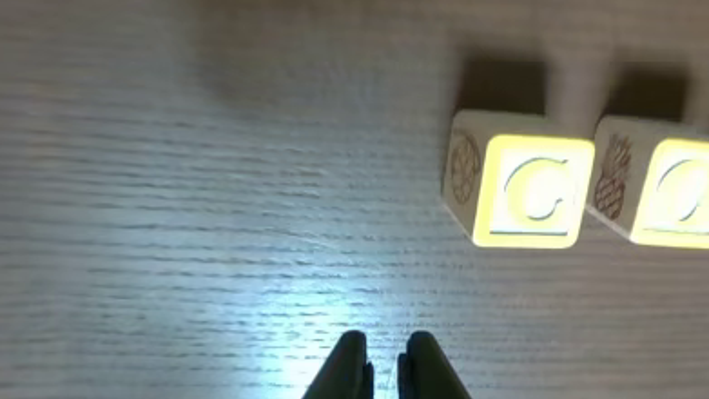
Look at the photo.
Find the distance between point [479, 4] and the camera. Looks like 16.2 centimetres.
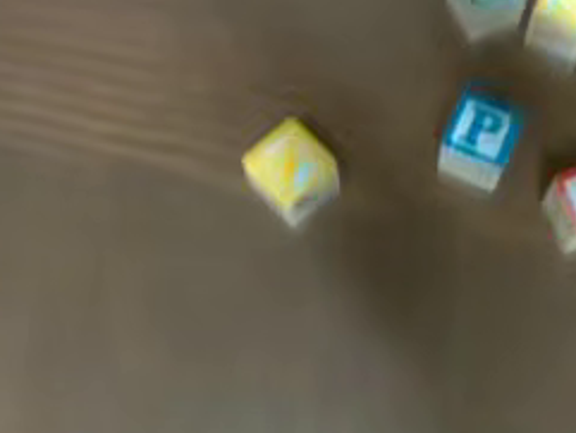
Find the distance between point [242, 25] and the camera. Looks like 40.7 centimetres.
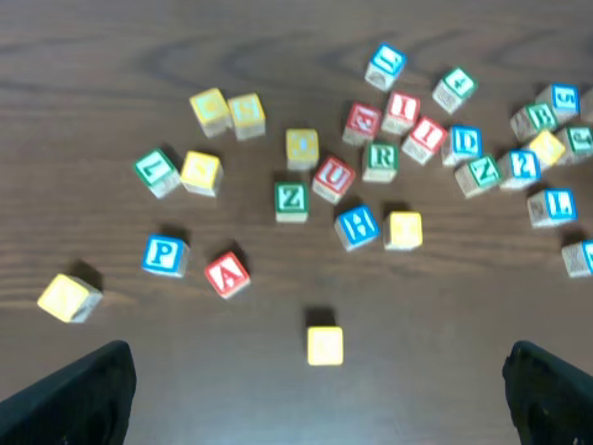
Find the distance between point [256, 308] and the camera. Looks like 37.8 centimetres.
